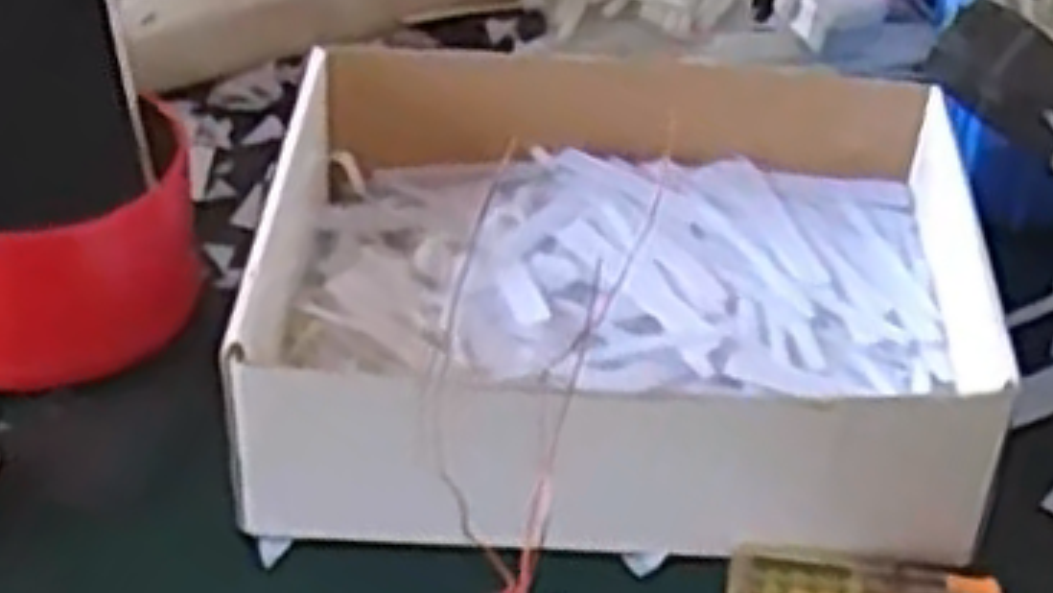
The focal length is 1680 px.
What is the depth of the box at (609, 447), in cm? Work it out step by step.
Opposite edges: (221, 339), (1018, 375)
Physical size ≈ 28.3 cm
Apparent size = √((1018 − 221)² + (375 − 339)²) = 798 px
Depth = focal length × physical size / apparent size = 1680 × 28.3 / 798 = 59.6 cm
